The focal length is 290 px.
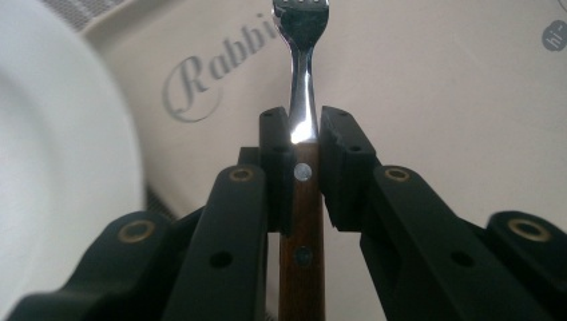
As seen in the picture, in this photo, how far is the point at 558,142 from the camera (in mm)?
187

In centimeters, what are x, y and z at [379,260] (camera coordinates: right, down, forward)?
(2.5, 2.6, 7.7)

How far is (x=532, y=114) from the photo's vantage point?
0.617 feet

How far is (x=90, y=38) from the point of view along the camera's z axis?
0.141 metres

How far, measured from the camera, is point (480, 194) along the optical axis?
0.167 metres

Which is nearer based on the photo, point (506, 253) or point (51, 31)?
point (506, 253)

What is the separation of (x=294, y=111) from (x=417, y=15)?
13.4cm

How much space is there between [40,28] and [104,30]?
0.032 meters

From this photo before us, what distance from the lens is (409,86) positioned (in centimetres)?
17.5

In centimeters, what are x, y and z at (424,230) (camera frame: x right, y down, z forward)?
(2.9, 1.5, 6.0)

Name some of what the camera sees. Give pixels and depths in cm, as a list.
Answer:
- tray (433, 100): 17.6 cm
- plate (59, 166): 11.1 cm
- fork (304, 80): 11.6 cm

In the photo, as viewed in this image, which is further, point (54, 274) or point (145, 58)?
point (145, 58)

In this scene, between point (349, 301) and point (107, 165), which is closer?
point (107, 165)

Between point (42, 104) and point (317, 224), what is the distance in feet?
0.383

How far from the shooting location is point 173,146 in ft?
0.472

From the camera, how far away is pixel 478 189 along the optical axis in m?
0.168

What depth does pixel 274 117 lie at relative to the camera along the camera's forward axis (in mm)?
104

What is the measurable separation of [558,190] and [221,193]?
0.214 metres
